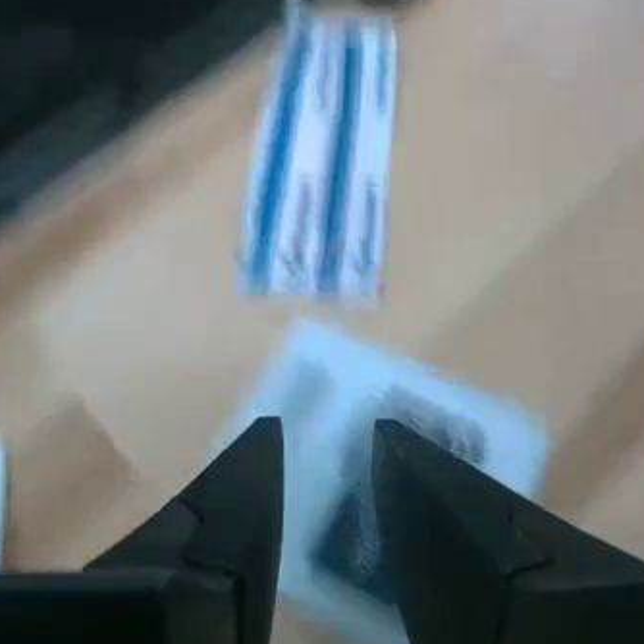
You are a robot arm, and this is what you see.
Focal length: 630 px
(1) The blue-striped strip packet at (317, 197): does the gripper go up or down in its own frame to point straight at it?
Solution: Up
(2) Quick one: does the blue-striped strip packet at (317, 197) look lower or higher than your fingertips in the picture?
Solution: Higher
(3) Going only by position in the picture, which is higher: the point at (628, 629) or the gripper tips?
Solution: The gripper tips
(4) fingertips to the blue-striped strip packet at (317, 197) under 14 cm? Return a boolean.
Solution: True
